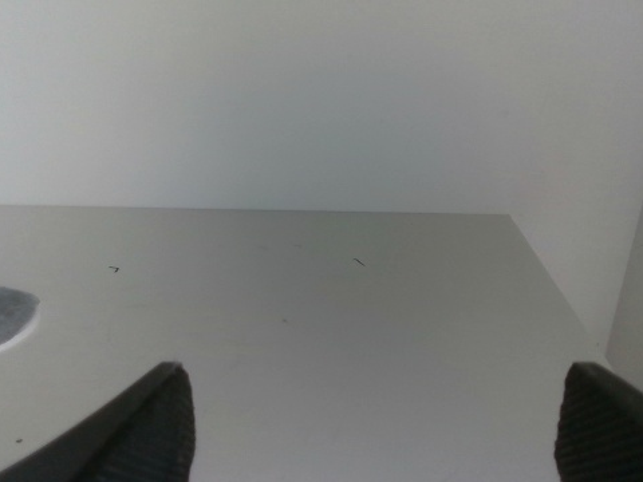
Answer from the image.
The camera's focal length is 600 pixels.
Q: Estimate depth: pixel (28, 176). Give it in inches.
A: Around 26.0 inches
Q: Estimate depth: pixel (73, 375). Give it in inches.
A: Around 15.9 inches
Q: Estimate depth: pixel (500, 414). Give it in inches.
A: Around 14.8 inches
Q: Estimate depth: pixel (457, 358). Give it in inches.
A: Around 16.8 inches
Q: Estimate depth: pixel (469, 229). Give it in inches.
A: Around 24.7 inches
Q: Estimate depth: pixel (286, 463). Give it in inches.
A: Around 13.3 inches
